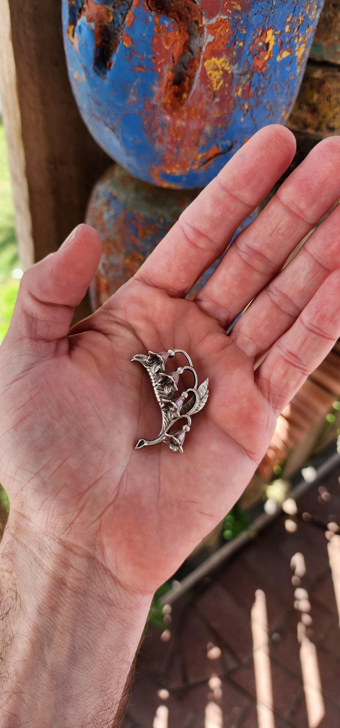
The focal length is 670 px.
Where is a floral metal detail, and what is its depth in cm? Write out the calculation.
Pixel: (172, 397)
Edge pixels: (168, 349), (178, 451)
Apparent size = √((178 - 168)² + (451 - 349)²) = 102 px
Real size ≈ 3.9 cm
Distance from the camera = focal length × real size / apparent size = 670 × 3.9 / 102 = 25.6 cm
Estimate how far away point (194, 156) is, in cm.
25.5
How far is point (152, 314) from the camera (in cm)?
26.5
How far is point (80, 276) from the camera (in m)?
0.239
